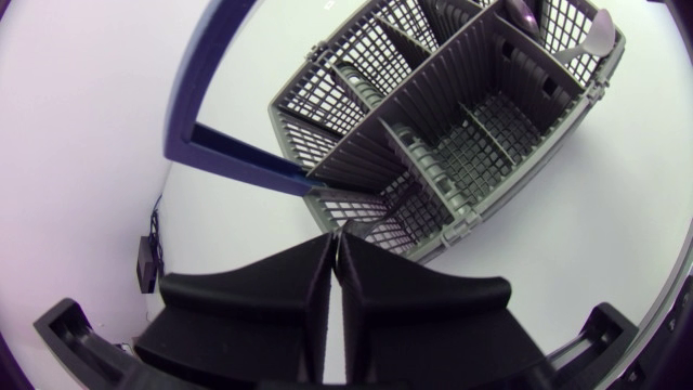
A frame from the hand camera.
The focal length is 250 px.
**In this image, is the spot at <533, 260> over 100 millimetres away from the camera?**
Yes.

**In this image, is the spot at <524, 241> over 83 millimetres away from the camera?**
Yes.

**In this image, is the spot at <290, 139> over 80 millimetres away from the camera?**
Yes.

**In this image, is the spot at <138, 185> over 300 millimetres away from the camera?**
Yes.

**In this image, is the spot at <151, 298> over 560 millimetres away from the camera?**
Yes.

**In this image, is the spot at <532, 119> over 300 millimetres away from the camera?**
No.

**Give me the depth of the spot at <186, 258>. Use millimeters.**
The depth is 494 millimetres.

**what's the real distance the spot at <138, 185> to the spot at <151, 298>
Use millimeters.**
Just about 534 millimetres.

